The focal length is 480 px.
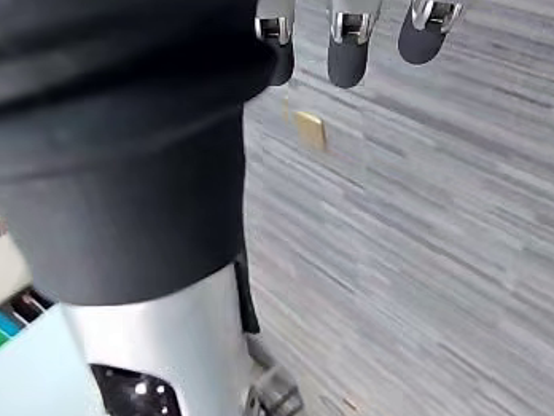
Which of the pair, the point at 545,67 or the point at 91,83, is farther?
the point at 545,67

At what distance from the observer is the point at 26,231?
0.297 ft

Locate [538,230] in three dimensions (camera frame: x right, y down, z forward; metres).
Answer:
(0.543, 0.045, 0.995)

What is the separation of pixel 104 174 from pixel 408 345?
70.78 inches

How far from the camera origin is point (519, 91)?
32.73 inches

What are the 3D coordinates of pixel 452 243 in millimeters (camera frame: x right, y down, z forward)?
(443, 87, 1206)

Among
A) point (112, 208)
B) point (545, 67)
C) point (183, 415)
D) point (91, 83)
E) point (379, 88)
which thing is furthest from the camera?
point (379, 88)

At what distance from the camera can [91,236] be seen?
0.090m

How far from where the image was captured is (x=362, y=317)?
1.850 metres

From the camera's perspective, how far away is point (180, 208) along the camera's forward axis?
97 millimetres

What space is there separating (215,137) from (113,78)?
0.081 feet

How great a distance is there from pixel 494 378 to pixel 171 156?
1.656 meters

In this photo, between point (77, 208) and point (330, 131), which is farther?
point (330, 131)

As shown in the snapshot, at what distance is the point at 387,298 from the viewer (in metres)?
1.613

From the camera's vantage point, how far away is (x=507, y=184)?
977 mm

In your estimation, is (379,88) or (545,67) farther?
(379,88)

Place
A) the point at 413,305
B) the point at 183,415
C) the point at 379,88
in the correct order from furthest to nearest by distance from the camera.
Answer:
the point at 413,305, the point at 379,88, the point at 183,415

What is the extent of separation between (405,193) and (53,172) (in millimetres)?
1197

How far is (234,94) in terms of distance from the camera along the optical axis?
0.231 ft

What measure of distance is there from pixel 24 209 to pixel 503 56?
34.95 inches

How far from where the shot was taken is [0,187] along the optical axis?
0.069 m

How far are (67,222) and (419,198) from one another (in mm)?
1167

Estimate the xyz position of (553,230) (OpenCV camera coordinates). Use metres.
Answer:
(0.558, 0.044, 0.969)
